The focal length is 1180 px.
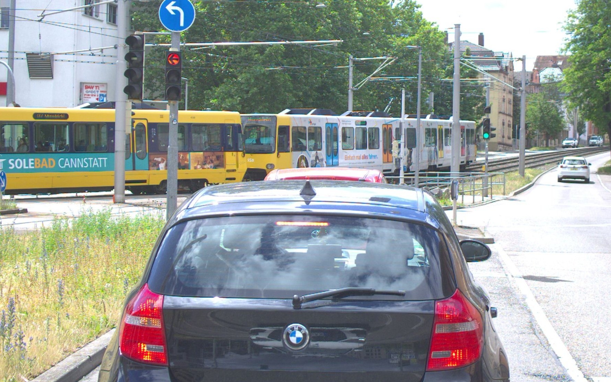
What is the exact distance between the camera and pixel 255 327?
4.43m

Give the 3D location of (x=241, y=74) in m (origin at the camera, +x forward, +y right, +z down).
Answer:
(78.93, -4.29, -7.73)

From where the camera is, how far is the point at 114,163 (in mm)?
45963

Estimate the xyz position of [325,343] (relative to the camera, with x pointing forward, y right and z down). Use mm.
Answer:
(4418, 75, 563)

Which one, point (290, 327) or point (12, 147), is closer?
point (290, 327)

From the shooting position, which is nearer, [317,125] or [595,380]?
[595,380]

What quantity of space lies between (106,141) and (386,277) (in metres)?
43.6

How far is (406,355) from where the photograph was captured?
4.39 m

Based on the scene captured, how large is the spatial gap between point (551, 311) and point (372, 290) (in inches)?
314

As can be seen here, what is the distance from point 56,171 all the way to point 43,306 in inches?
1356

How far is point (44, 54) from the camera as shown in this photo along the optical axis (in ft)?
226

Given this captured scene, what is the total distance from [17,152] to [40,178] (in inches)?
54.6

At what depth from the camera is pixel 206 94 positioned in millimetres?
75198

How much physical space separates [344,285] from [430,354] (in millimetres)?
675

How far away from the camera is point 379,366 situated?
170 inches

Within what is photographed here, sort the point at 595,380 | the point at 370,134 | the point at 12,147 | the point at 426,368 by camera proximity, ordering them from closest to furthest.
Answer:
the point at 426,368 → the point at 595,380 → the point at 12,147 → the point at 370,134

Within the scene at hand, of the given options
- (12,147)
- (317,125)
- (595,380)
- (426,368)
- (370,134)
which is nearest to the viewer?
(426,368)

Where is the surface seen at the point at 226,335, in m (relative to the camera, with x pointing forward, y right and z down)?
(4.45, -0.30, 0.54)

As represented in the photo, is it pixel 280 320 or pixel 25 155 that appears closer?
pixel 280 320

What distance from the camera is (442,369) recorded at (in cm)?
444

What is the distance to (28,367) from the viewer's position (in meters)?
7.71

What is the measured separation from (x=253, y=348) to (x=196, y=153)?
44472mm

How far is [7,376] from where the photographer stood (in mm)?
7427
